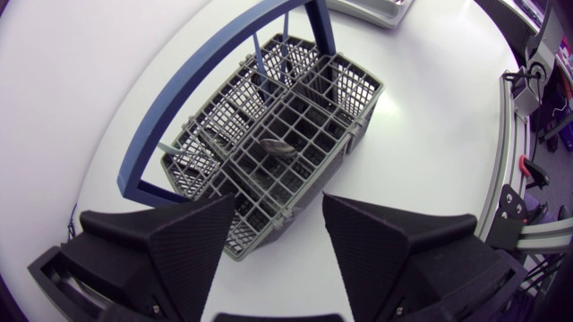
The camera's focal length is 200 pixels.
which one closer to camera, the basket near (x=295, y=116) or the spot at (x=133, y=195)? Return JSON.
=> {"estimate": "spot at (x=133, y=195)"}
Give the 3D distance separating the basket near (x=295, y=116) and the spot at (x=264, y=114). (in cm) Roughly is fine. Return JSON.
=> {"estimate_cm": 3}
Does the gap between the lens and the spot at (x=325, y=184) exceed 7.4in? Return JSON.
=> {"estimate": true}
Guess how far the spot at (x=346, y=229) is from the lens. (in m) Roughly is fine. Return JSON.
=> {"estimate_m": 0.08}
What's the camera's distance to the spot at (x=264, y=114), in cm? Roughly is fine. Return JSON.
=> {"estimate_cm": 19}
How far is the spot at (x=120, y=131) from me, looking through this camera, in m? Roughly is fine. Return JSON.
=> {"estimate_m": 0.45}
